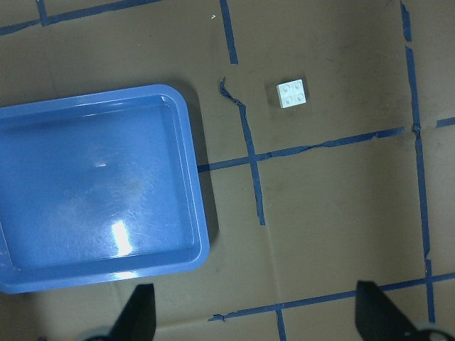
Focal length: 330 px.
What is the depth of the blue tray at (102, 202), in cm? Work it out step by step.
Real size: about 26.4 cm
Edges: (80, 96), (106, 281)
Apparent size = sqrt((106 - 80)^2 + (281 - 96)^2) = 187 px
Depth = focal length * real size / apparent size = 330 * 26.4 / 187 = 46.6 cm
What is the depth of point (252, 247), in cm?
50.3
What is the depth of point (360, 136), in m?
0.473
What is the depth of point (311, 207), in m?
0.492
